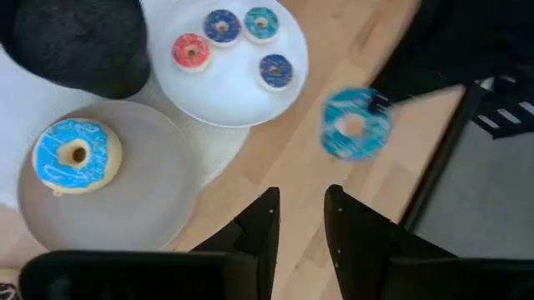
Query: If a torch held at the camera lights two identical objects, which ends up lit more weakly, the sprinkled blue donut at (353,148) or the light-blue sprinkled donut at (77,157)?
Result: The light-blue sprinkled donut
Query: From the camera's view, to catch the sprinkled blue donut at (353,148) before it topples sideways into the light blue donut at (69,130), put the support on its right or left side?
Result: Left
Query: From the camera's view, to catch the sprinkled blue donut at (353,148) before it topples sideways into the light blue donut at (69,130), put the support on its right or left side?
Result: Left
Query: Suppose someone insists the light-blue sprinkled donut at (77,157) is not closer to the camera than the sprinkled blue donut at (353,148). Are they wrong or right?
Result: Right
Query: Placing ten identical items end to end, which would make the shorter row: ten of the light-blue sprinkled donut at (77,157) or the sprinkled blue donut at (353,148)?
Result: The sprinkled blue donut
